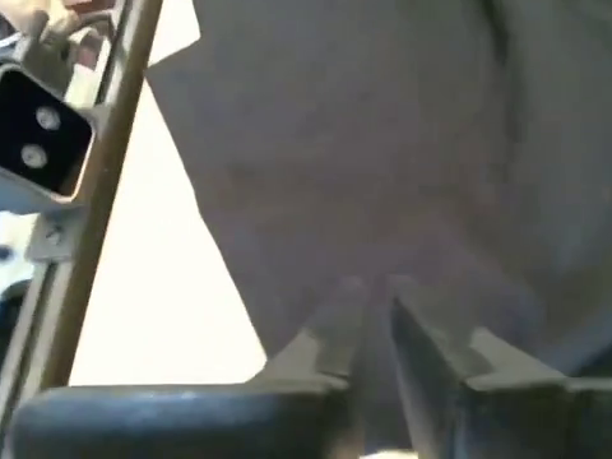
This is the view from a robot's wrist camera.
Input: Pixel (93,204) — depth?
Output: 190 mm
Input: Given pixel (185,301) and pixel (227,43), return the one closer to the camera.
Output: pixel (185,301)
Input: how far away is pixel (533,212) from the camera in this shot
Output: 135 mm
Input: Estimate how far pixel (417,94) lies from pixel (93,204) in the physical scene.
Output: 149 mm
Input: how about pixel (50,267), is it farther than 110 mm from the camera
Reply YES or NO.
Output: YES
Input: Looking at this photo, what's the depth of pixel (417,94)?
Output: 170 mm
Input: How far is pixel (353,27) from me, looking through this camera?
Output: 193 mm
